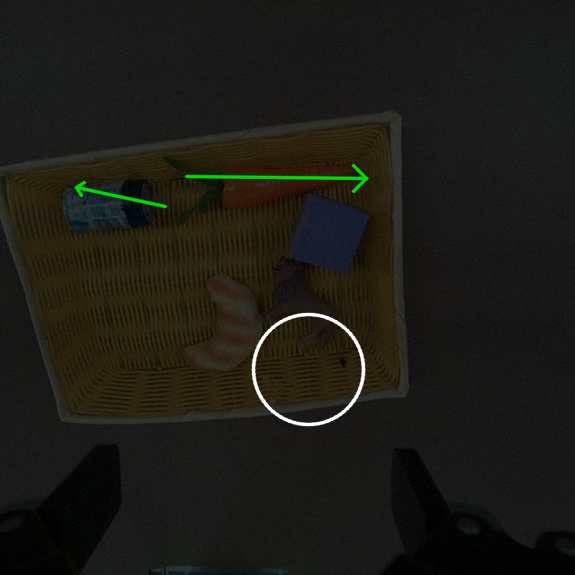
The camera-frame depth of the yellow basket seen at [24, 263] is 46.1 centimetres.
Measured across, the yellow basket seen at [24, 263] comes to 38.2 centimetres.
